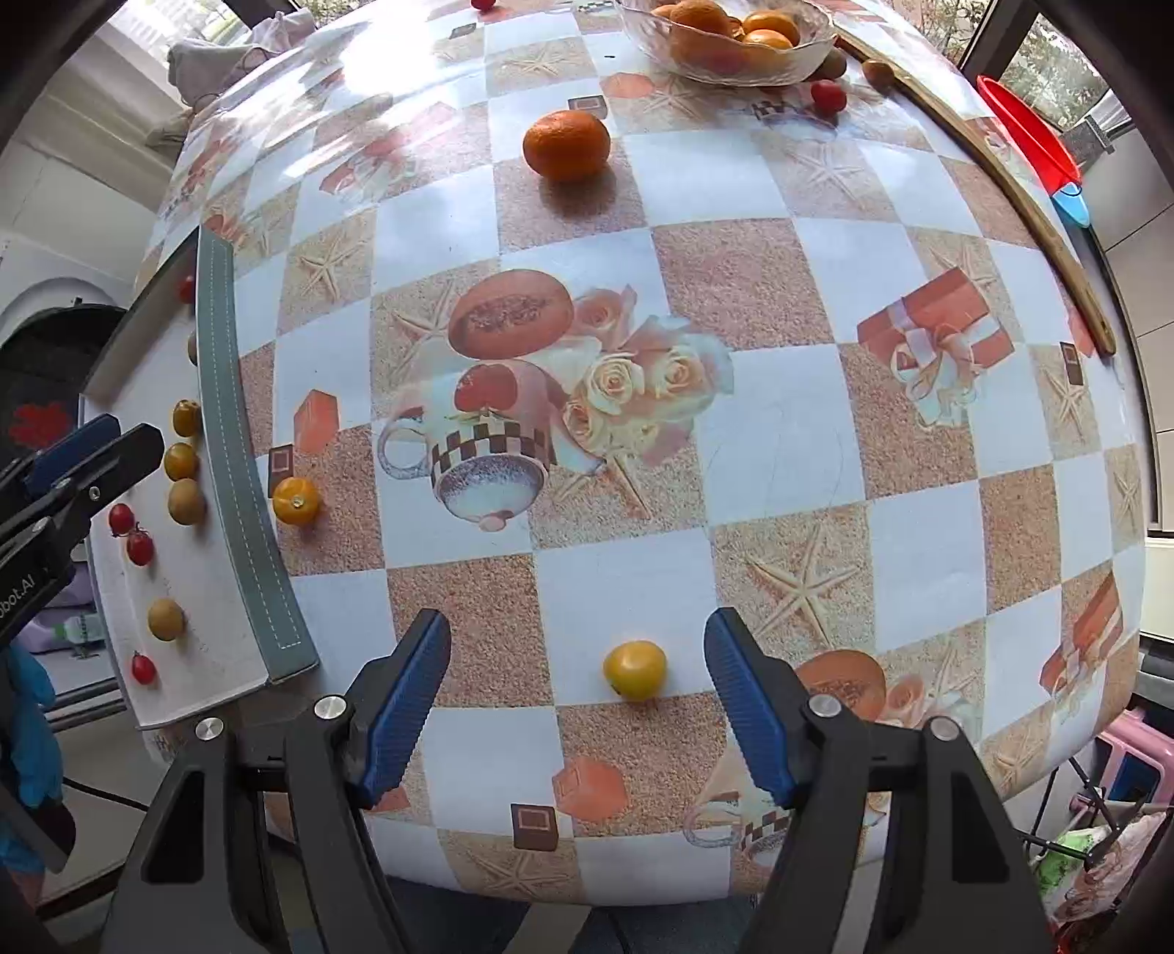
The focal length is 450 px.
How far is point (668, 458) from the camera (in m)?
0.16
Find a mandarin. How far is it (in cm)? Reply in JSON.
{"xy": [567, 144], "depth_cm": 14.4}
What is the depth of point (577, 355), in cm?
16.9
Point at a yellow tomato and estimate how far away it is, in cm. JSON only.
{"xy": [634, 669], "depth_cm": 14.7}
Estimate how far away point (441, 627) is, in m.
0.10
